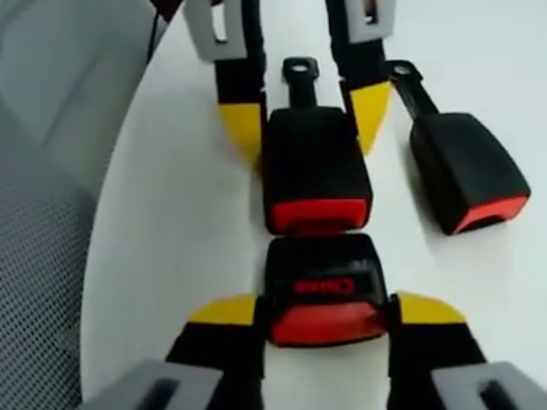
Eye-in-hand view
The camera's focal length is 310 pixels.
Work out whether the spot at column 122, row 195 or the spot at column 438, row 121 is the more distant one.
spot at column 122, row 195

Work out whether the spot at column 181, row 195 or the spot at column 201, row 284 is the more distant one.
spot at column 181, row 195

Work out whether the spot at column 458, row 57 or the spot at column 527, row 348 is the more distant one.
spot at column 458, row 57

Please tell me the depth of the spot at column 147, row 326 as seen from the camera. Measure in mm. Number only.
137

